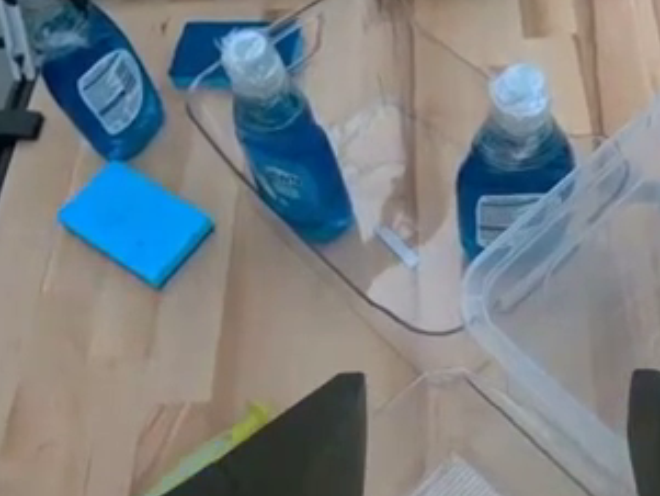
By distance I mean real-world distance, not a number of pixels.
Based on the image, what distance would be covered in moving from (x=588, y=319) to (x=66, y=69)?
399 millimetres

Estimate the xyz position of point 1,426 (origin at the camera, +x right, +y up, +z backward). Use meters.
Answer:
(-0.216, -0.120, -0.505)

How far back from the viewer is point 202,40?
65.6 cm

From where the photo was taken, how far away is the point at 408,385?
460mm

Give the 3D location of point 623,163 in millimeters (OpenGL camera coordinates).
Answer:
(157, 45, -363)

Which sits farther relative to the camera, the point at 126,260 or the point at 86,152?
the point at 86,152

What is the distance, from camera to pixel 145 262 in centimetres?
53.5

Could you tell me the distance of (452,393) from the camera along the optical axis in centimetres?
45.1

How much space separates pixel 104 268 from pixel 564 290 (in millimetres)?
336

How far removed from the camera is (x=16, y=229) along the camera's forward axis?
592 millimetres

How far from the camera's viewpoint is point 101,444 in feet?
1.58

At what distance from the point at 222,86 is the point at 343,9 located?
129 millimetres

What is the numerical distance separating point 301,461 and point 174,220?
489mm

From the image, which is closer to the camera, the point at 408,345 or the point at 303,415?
the point at 303,415

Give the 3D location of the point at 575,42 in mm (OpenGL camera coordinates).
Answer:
(208, 173, -585)

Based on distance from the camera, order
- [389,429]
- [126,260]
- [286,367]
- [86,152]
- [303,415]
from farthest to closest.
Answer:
1. [86,152]
2. [126,260]
3. [286,367]
4. [389,429]
5. [303,415]

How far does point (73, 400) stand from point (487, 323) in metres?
0.31

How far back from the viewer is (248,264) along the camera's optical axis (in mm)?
533

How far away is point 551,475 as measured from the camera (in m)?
0.41

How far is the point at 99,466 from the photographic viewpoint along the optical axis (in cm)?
47.5

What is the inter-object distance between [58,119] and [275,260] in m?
0.25

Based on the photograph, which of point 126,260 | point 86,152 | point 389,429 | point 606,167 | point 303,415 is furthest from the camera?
point 86,152

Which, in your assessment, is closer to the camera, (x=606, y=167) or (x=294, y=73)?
(x=606, y=167)
